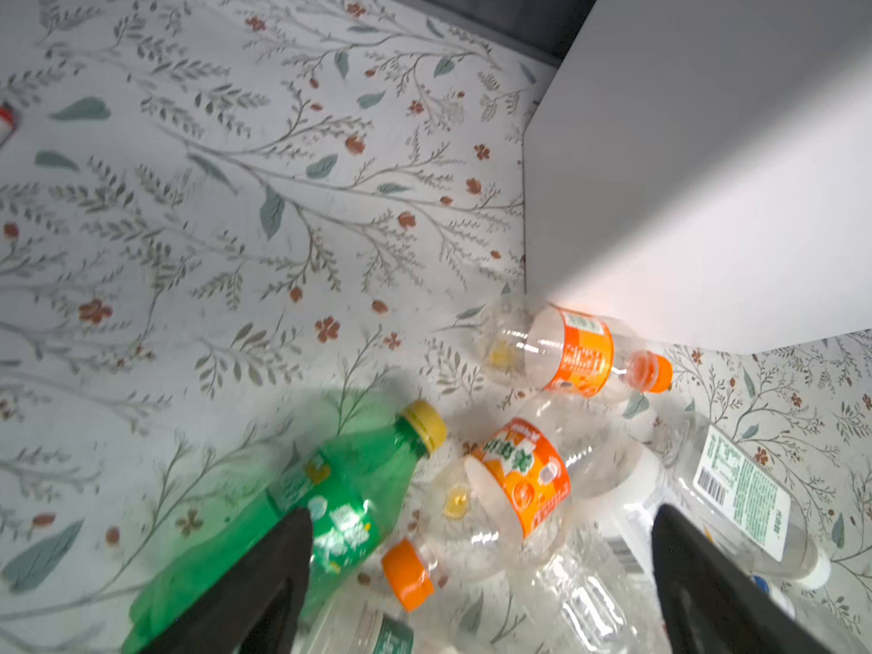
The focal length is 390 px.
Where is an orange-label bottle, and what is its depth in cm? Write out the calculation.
Location: (520, 457)
Opposite edges: (502, 488), (558, 453)
Size in the image = √((558 - 502)² + (488 - 453)²) = 66 px
Physical size ≈ 3.9 cm
Distance from the camera = focal length · physical size / size in the image = 390 · 3.9 / 66 = 23.0 cm
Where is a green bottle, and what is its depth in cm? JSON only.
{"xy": [350, 484], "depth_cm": 19.6}
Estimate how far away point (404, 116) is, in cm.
35.2
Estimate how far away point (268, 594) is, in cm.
7.6
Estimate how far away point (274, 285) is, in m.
0.268
